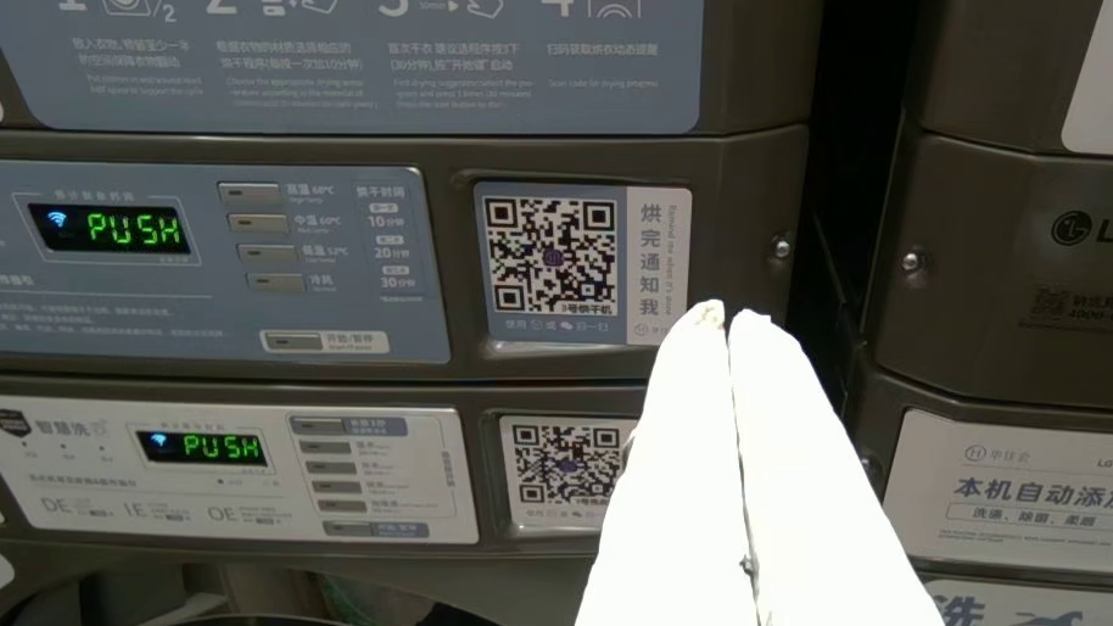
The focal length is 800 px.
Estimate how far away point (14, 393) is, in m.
0.442
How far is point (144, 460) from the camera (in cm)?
46.4
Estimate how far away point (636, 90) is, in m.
0.337
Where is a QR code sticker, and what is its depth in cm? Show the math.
Location: (552, 235)
Edges: (488, 254), (617, 257)
Apparent span = sqrt((617 - 488)**2 + (257 - 254)**2) = 129 px
True span ~ 6.2 cm
Depth = focal length * true span / apparent span = 800 * 6.2 / 129 = 38.4 cm
